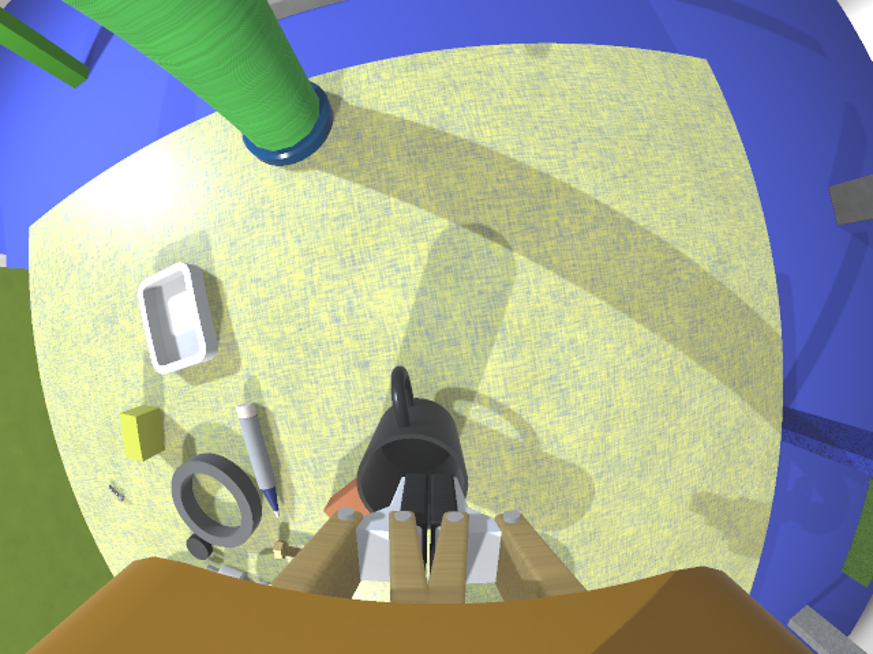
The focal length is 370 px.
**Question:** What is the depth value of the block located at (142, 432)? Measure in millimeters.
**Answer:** Somewhere near 282 millimetres.

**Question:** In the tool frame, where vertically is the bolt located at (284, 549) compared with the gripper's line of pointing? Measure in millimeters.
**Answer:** Around 173 millimetres down, I think.

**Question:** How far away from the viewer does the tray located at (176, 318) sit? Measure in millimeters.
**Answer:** The depth is 308 millimetres.

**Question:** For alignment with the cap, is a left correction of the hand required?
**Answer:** yes

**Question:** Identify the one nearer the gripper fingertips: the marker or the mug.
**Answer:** The closer one is the mug.

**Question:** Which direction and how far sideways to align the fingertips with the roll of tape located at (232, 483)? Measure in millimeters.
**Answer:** Approximately 190 millimetres to the left.

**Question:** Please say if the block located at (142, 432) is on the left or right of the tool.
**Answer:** Pretty sure it's left.

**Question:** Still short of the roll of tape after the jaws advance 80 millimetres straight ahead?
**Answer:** yes

